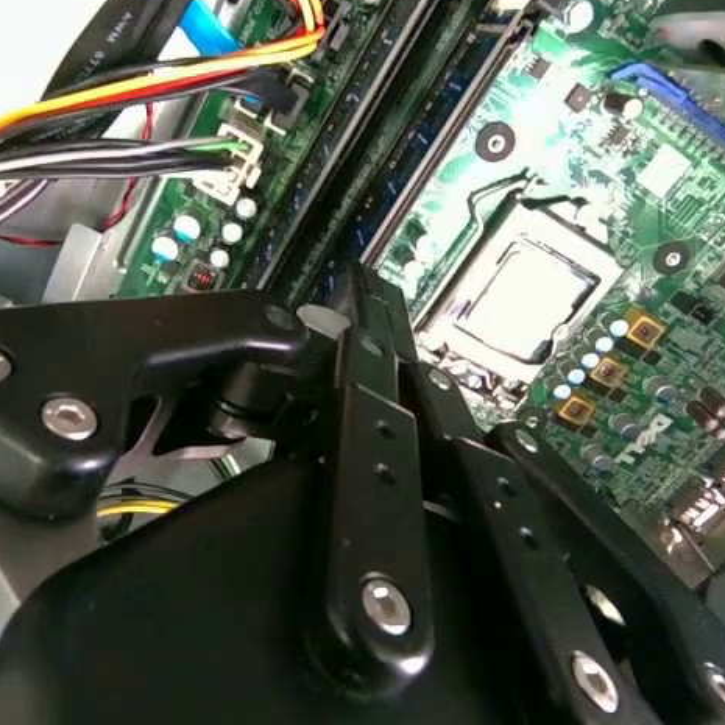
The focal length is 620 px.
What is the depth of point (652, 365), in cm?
22.4
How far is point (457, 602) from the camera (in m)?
0.079
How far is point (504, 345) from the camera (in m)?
0.210
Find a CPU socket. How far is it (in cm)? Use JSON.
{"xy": [527, 287], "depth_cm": 20.1}
